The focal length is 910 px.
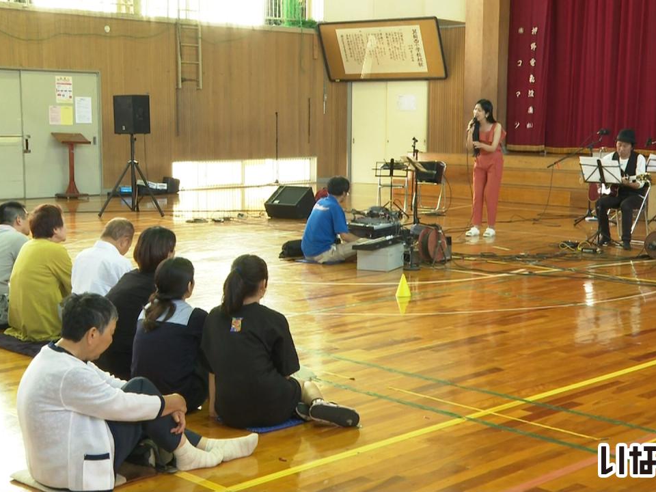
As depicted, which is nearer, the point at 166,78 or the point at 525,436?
the point at 525,436

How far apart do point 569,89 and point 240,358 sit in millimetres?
13245

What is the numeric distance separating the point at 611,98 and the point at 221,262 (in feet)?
30.1

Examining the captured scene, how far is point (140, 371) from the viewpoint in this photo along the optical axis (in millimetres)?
4075

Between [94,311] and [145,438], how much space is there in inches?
25.1

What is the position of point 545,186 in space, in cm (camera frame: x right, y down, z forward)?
(362, -99, 1499)

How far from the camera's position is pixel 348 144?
64.6 feet

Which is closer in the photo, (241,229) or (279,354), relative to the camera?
(279,354)

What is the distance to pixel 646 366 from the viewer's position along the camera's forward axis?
16.9 feet

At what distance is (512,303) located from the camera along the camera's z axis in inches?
274

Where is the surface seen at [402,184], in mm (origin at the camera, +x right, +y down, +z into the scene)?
(1372, -1121, 16571)

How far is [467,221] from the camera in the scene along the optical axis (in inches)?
492

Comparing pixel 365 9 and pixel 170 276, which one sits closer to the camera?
pixel 170 276

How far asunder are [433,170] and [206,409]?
959 cm

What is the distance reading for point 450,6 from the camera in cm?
1682

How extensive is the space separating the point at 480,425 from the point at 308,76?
15.5 meters

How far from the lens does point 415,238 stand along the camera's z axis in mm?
8642

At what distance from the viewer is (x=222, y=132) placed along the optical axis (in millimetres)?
17683

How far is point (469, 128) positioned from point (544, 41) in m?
5.80

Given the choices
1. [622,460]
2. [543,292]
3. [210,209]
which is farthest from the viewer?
[210,209]

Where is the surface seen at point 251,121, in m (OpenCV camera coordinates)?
(-1.54, -2.49, 18.13)

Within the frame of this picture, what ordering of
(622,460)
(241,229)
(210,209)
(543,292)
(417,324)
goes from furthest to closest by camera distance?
(210,209)
(241,229)
(543,292)
(417,324)
(622,460)

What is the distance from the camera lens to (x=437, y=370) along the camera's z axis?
504cm
